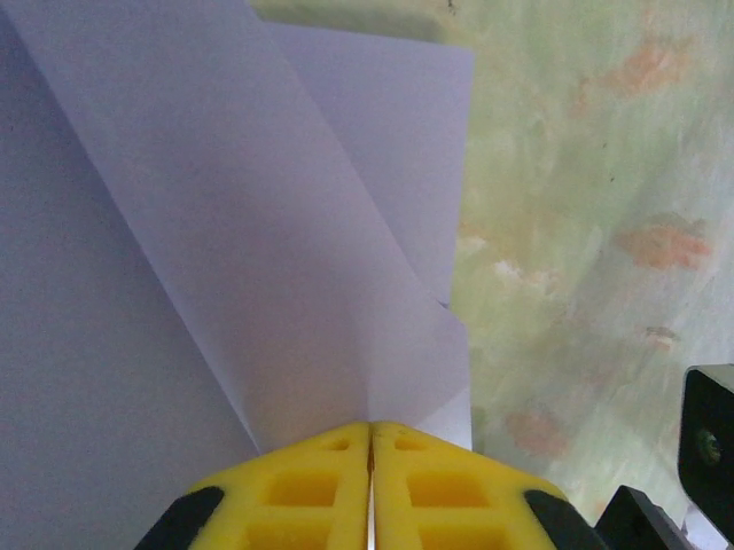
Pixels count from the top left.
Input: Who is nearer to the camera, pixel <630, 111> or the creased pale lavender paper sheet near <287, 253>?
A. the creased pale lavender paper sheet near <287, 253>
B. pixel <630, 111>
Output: A
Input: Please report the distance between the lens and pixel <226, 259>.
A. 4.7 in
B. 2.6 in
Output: B
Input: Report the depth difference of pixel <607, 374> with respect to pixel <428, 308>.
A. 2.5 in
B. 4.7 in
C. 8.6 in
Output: B
